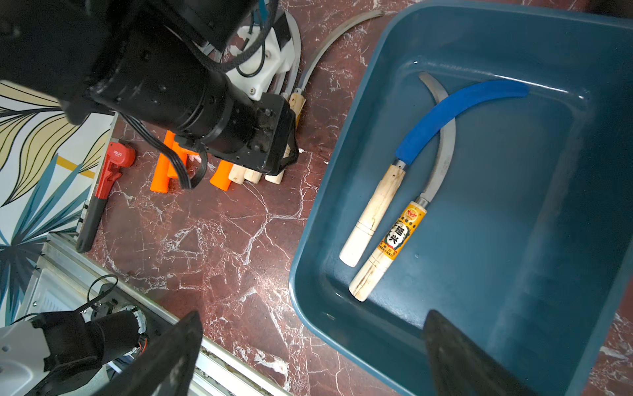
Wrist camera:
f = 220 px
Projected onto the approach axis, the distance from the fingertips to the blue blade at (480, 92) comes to 23 cm.
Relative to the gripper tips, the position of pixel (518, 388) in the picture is lower.
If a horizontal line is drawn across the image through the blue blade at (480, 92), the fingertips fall below it.
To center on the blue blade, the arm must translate right.
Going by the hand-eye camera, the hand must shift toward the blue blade up.
